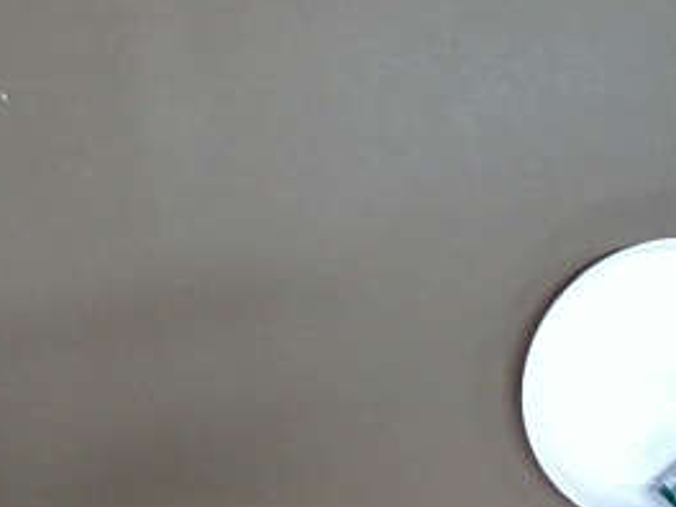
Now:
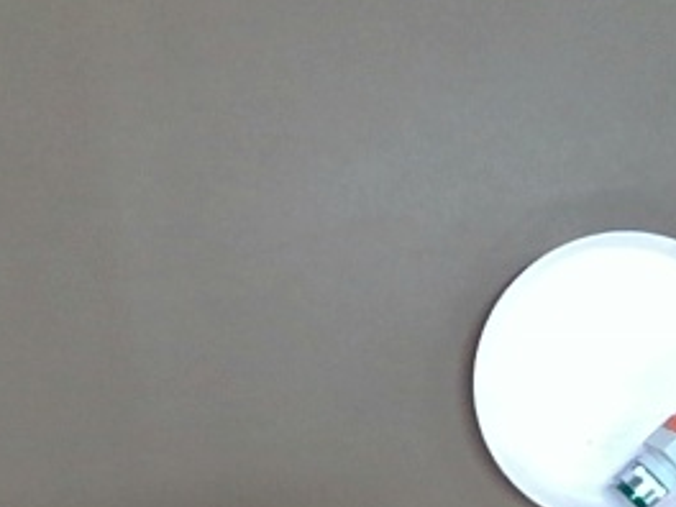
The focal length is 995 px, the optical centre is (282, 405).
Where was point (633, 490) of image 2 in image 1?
[675, 495]
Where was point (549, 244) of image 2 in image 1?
[608, 246]
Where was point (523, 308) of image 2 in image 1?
[578, 310]
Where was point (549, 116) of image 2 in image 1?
[612, 110]
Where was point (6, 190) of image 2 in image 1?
[41, 180]
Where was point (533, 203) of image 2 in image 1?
[591, 202]
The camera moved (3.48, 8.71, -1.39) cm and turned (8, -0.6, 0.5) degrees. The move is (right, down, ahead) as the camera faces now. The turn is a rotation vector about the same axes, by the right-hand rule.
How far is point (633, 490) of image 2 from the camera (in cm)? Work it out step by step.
Match in image 1: (675, 495)
Lens distortion: small
Without the rotation = (675, 495) rotated by (-8, 0.6, -0.5) degrees = (698, 635)
Parallax in y = 635 - 490 = 145 px
Pixels from centre = 635 - 405 = 230 px
Depth = (focal length × move down - pixels from centre × move ahead) / parallax = (995 × 8.71 - 230 × (-1.39)) / 145 = (8666.45 - (-319.7)) / 145 = 8986.15 / 145 = 62.0 cm
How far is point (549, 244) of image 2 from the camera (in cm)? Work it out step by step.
Match in image 1: (608, 246)
Lens distortion: small
Without the rotation = (608, 246) rotated by (-8, 0.6, -0.5) degrees = (615, 383)
Parallax in y = 383 - 244 = 139 px
Pixels from centre = 383 - 405 = -22 px
Depth = (focal length × move down - pixels from centre × move ahead) / parallax = (995 × 8.71 - (-22) × (-1.39)) / 139 = (8666.45 - 30.58) / 139 = 8635.87 / 139 = 62.1 cm
